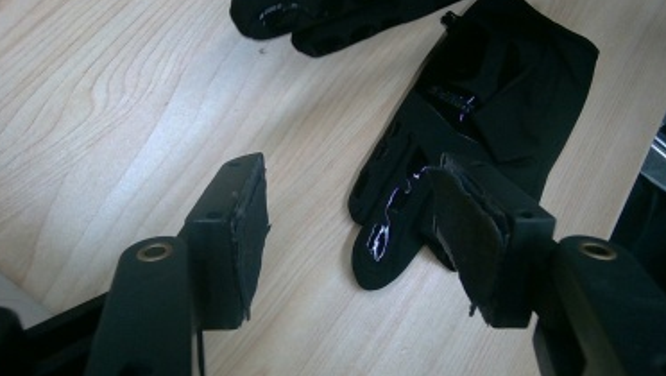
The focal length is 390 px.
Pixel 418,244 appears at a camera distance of 0.201m.
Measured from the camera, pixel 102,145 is 0.194m away.
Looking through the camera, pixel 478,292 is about 0.086m away.
